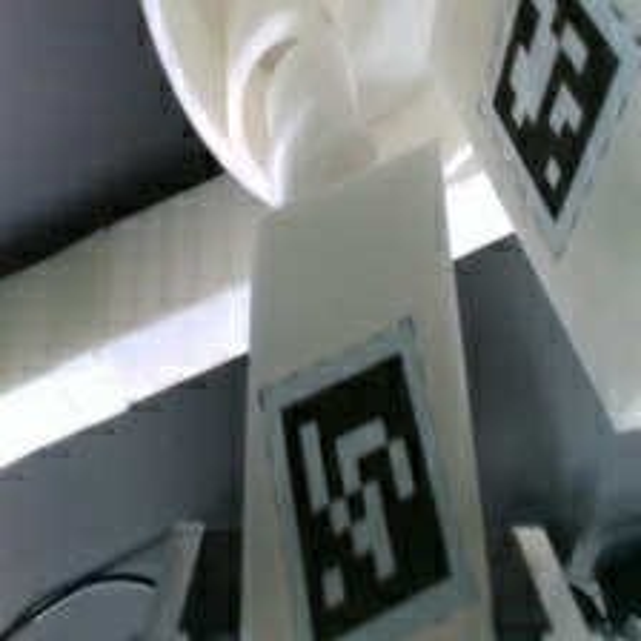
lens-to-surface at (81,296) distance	0.152 metres
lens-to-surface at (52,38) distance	0.128 metres
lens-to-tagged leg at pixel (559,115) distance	0.081 metres
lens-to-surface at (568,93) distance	0.079 metres
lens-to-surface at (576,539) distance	0.410 metres
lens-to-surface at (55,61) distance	0.132 metres
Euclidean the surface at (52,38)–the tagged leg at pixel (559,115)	0.130 metres
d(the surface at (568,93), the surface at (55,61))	0.133 metres
